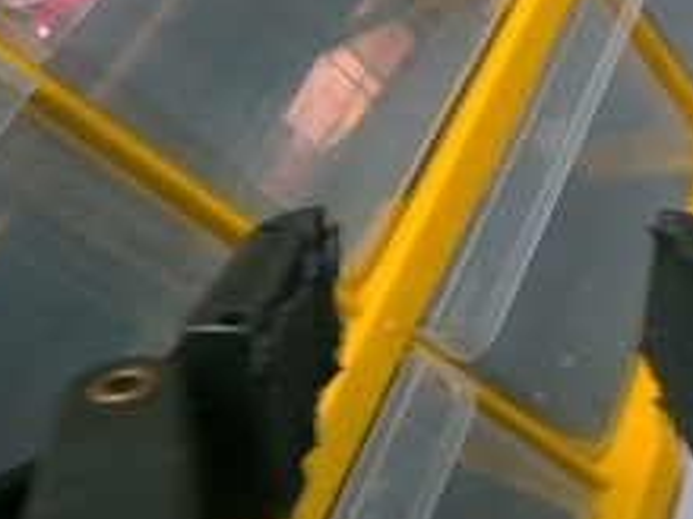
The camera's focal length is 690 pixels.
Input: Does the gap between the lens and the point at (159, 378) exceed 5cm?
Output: Yep
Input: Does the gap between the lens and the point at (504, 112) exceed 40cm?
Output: Nope
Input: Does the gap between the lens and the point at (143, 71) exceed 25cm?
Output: Nope
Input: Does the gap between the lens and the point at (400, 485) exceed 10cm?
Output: Yep
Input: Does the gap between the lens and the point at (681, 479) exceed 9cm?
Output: Yep
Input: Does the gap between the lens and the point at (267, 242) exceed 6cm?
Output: Yep
